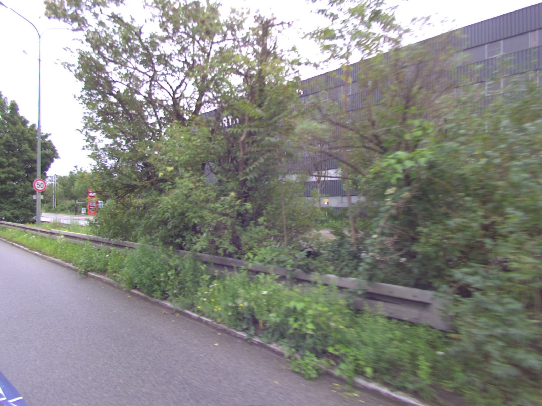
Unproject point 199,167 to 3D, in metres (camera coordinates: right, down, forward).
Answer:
(-1.12, -0.54, 5.23)

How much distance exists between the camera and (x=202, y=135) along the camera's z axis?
510cm

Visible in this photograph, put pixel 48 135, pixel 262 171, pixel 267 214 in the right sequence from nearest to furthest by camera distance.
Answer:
pixel 262 171
pixel 267 214
pixel 48 135

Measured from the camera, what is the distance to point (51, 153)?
2017 centimetres

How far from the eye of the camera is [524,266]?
259 centimetres

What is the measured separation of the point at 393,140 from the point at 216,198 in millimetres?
2410

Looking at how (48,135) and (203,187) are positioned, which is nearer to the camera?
(203,187)

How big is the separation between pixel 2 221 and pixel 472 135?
23047mm

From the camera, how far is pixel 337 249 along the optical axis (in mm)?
5315

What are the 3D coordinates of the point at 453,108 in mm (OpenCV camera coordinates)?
(1764, -892, 3344)

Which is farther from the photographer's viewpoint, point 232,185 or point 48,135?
point 48,135

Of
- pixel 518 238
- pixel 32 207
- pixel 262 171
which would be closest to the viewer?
pixel 518 238

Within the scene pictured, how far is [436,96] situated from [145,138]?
16.0 feet

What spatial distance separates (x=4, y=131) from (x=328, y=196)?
21.7m

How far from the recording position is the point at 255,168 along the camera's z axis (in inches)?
213

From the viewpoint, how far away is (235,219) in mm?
4669

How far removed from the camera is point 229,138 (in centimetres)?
551

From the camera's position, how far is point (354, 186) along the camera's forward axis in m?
3.79

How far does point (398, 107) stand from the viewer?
363cm

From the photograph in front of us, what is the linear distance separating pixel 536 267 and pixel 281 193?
3.26 meters

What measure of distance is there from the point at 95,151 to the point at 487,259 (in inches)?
251

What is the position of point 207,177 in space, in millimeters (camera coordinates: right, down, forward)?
(-922, -365, 4880)

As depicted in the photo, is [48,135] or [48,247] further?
[48,135]
